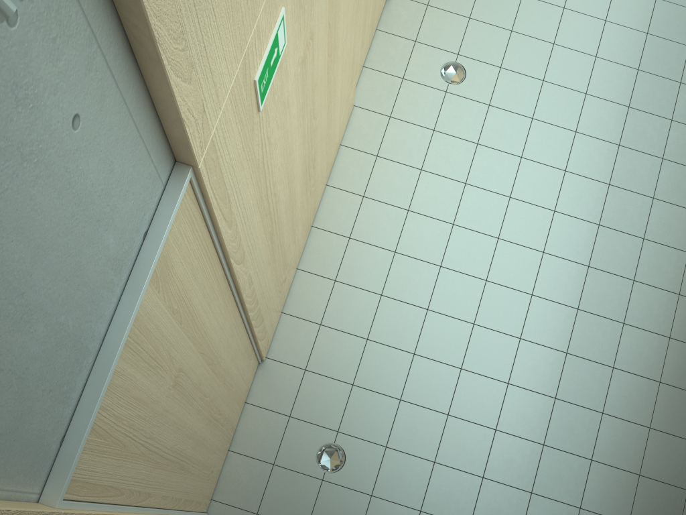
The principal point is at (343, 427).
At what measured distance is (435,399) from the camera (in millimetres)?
3695

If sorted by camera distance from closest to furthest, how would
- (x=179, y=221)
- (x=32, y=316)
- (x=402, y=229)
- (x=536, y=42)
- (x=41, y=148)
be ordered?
(x=41, y=148)
(x=32, y=316)
(x=179, y=221)
(x=402, y=229)
(x=536, y=42)

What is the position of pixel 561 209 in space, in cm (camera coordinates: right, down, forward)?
(152, -152, 396)

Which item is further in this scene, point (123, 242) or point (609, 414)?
point (609, 414)

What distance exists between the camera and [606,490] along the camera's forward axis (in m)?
3.64

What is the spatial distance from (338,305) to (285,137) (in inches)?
54.0

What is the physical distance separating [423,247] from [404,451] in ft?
4.62

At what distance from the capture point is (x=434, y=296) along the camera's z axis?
3812mm

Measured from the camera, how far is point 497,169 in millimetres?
3986

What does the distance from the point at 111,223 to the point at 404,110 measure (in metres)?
3.28

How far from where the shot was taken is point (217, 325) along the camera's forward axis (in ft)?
8.15

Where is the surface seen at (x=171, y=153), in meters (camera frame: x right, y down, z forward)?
(-0.49, -0.79, 1.64)

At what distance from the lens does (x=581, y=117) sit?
13.4 ft

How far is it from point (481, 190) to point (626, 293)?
4.00ft

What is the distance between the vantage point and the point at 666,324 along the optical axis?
3845 millimetres

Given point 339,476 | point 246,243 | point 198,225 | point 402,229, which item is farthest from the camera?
point 402,229

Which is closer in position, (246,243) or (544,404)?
(246,243)

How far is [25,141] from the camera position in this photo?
105 centimetres

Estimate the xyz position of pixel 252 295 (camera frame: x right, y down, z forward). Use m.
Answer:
(-0.45, -0.66, 2.82)

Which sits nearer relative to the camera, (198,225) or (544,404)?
(198,225)

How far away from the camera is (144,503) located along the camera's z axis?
7.39ft

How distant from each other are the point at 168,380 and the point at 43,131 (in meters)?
1.07

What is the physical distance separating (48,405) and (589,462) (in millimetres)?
3245
